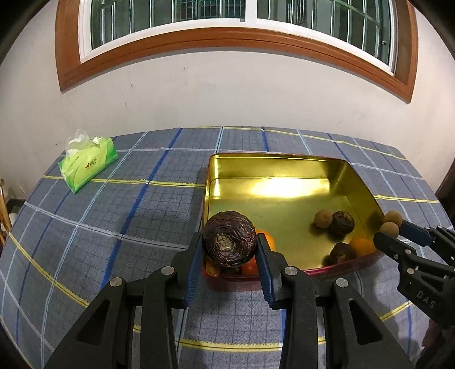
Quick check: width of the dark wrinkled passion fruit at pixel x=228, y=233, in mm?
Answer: 34
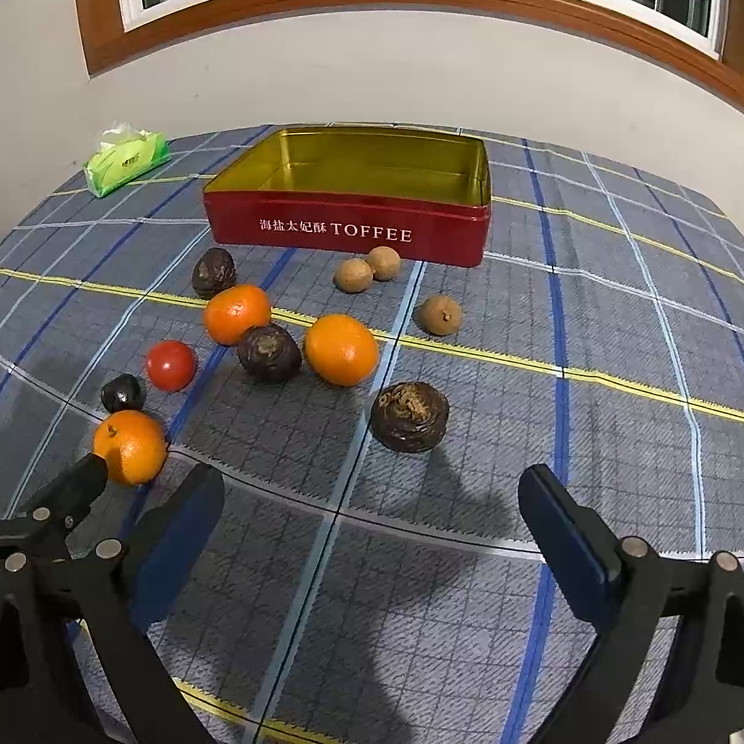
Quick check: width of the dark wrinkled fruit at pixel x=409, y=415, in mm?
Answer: 36
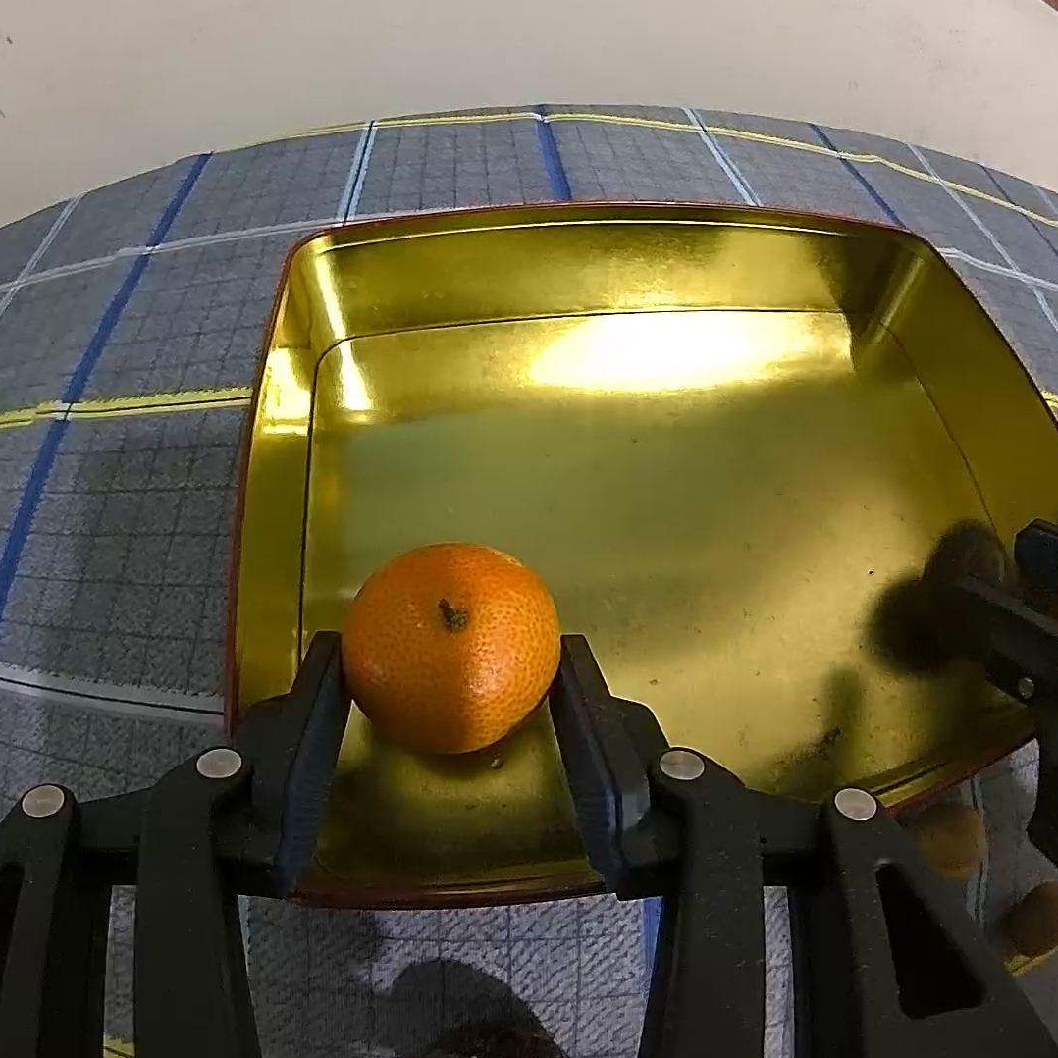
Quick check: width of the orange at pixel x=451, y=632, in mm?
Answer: 39
